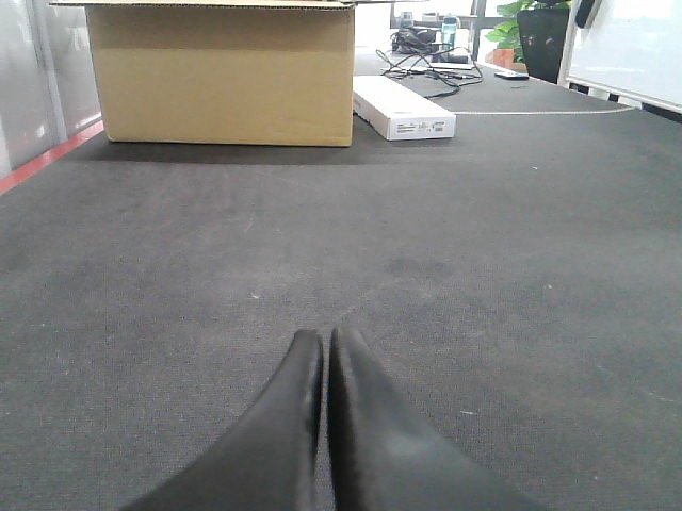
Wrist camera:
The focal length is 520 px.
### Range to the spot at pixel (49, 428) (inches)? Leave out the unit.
13

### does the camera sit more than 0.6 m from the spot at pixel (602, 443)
No.

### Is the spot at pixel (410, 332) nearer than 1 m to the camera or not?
Yes.

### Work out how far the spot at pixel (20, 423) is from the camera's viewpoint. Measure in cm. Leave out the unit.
34

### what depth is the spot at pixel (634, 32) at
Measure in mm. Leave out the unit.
1408

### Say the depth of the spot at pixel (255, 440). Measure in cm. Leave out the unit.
7

